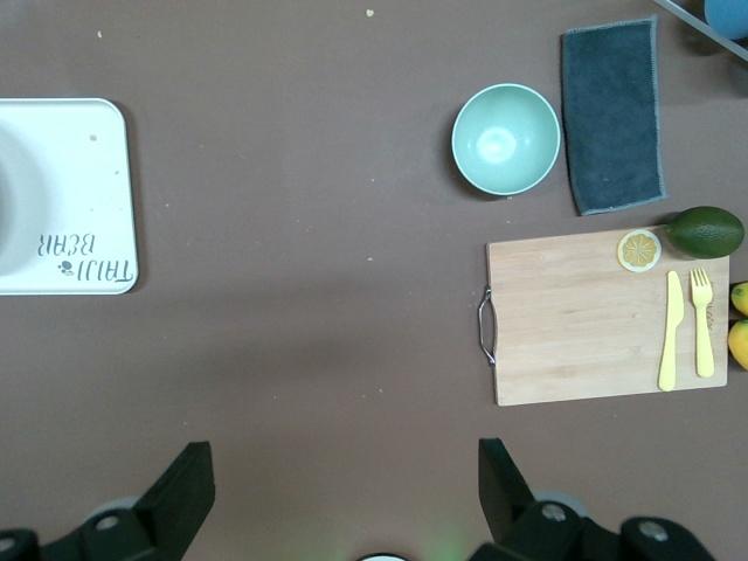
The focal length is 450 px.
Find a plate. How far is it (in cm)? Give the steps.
Position in the image: (66, 192)
Edges: (68, 99), (68, 293)
Span in pixels = 293 - 99 = 194 px
True span ~ 26.8 cm
Distance from the camera = focal length * true span / span in pixels = 450 * 26.8 / 194 = 62.2 cm
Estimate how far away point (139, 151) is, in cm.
61.5
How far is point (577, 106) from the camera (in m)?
0.590
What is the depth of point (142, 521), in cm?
11.0
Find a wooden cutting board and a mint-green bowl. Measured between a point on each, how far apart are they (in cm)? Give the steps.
Wooden cutting board: at (580, 320), depth ~ 63.2 cm
Mint-green bowl: at (507, 131), depth ~ 58.7 cm
Difference across the image ~ 27.6 cm
Depth difference = 63.2 - 58.7 = 4.5 cm
Distance = sqrt(difference across the image**2 + depth difference**2) = sqrt(27.6**2 + 4.5**2) = 28.0 cm
